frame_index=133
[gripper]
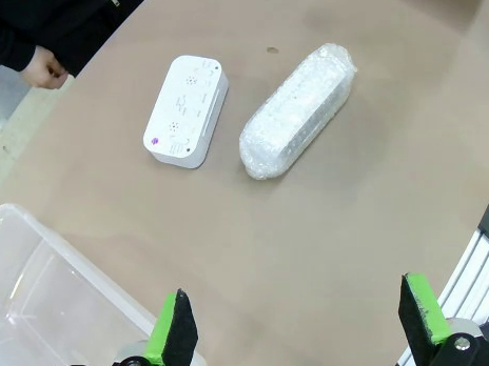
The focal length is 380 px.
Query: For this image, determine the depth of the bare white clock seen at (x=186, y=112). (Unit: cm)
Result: 45.2 cm
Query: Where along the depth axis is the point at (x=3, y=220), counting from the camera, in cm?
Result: 39.7 cm
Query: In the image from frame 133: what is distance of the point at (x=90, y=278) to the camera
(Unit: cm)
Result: 36.6 cm
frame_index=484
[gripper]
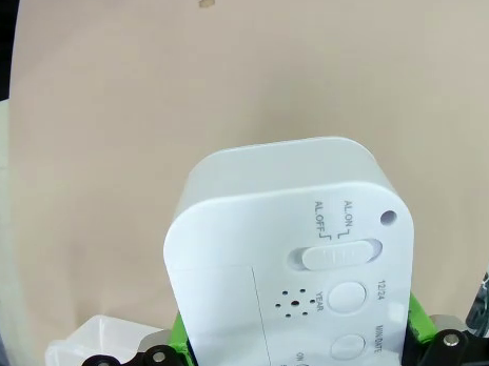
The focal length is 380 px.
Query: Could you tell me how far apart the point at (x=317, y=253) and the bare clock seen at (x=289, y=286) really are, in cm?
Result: 1.3 cm
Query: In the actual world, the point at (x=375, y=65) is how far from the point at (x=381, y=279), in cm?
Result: 28.8 cm
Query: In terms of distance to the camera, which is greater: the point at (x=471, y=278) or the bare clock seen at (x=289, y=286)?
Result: The point at (x=471, y=278)
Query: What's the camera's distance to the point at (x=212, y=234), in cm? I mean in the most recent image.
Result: 9.6 cm
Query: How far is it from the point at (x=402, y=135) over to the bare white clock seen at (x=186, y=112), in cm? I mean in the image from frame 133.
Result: 27.4 cm
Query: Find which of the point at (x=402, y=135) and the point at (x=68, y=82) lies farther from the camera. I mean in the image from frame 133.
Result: The point at (x=68, y=82)
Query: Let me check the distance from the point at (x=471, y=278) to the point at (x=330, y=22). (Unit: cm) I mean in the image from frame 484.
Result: 32.5 cm
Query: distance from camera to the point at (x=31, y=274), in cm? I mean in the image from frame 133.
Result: 48.0 cm
